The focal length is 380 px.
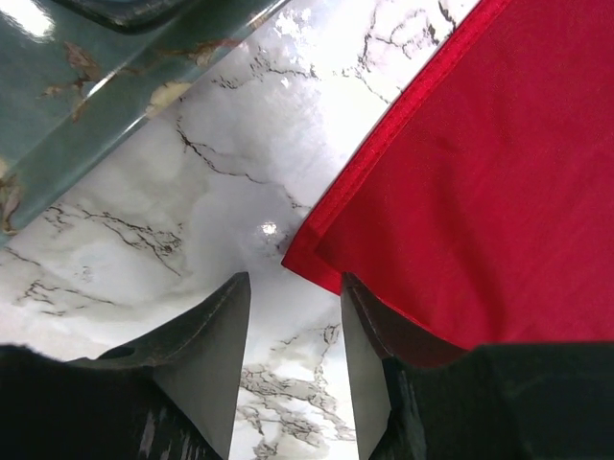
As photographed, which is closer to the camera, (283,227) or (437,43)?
(437,43)

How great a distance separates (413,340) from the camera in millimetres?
81

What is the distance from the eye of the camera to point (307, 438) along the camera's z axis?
229 mm

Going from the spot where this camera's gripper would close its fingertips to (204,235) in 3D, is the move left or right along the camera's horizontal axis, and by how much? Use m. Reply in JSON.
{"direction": "left", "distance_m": 0.032}

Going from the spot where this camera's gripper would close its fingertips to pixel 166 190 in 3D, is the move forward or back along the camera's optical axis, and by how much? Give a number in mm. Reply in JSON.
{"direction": "back", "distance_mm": 24}

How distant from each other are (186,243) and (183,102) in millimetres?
51

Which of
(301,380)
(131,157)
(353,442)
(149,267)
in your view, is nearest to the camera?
(131,157)

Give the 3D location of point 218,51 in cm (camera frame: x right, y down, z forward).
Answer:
(-2.2, -4.3, 9.0)

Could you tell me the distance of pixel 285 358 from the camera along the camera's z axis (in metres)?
0.18

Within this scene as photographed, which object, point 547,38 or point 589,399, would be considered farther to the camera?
point 547,38

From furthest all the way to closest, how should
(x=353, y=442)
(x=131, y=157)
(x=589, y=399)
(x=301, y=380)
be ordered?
1. (x=353, y=442)
2. (x=301, y=380)
3. (x=131, y=157)
4. (x=589, y=399)

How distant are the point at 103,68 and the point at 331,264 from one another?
0.346ft

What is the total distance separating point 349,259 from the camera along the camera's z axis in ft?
0.53

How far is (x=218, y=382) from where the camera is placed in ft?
0.31

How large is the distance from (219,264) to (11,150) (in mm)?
73

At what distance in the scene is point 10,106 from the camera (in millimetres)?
97

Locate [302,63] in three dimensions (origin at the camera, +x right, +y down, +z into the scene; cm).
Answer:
(-0.2, -5.2, 11.5)

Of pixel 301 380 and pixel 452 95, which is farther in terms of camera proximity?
pixel 301 380

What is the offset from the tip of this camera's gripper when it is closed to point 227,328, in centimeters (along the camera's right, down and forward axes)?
(-1.7, 0.8, -4.2)

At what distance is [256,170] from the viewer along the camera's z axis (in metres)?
0.13

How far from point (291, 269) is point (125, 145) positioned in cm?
7.7

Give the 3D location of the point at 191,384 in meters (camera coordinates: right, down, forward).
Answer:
(-0.024, 0.031, 0.075)

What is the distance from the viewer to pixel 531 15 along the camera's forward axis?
12.5cm

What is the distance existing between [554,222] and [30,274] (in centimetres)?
22.4

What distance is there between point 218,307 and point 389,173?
0.08 m

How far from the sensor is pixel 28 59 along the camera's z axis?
0.305 feet

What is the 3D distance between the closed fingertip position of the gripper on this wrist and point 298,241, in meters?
0.02
